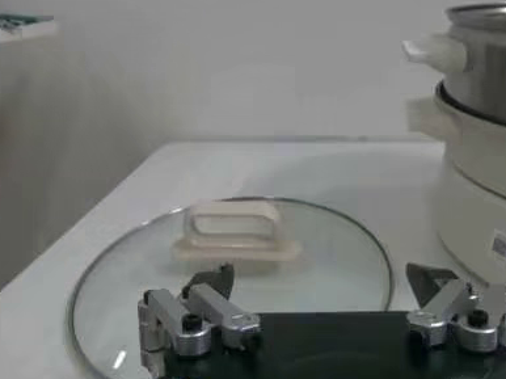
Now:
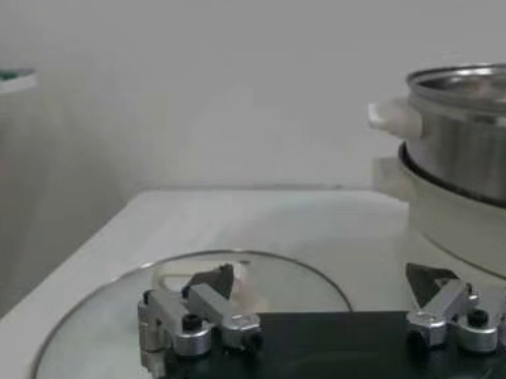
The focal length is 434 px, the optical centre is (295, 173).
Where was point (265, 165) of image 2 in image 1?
[289, 116]
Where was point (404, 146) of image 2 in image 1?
[442, 85]
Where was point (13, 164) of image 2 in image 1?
[36, 117]
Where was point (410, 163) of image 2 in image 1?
[450, 100]
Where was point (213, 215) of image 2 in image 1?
[237, 165]
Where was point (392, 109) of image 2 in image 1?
[432, 44]
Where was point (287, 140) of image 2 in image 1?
[312, 90]
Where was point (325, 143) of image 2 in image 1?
[351, 92]
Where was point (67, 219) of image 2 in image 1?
[91, 172]
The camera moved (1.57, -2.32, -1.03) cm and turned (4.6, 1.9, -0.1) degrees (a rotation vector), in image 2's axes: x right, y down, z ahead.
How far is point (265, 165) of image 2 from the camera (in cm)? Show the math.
Match in image 1: (289, 116)
Lens distortion: small
Corrected for the turn = (289, 116) rotated by (-4.6, -1.9, 0.1) degrees = (275, 151)
Parallax in y = 151 − 165 = -14 px
Pixels from centre = 151 − 173 = -22 px
Depth = (focal length × move down − pixels from centre × move ahead) ÷ parallax = (434 × (-2.32) − (-22) × (-1.03)) ÷ (-14) = (-1006.88 − 22.66) ÷ (-14) = -1029.54 ÷ (-14) = 73.5 cm
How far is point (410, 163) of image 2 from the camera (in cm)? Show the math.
Match in image 1: (450, 100)
Lens distortion: small
Corrected for the turn = (450, 100) rotated by (-4.6, -1.9, 0.1) degrees = (433, 136)
Parallax in y = 136 − 163 = -27 px
Pixels from centre = 136 − 173 = -37 px
Depth = (focal length × move down − pixels from centre × move ahead) ÷ parallax = (434 × (-2.32) − (-37) × (-1.03)) ÷ (-27) = (-1006.88 − 38.11) ÷ (-27) = -1044.99 ÷ (-27) = 38.7 cm
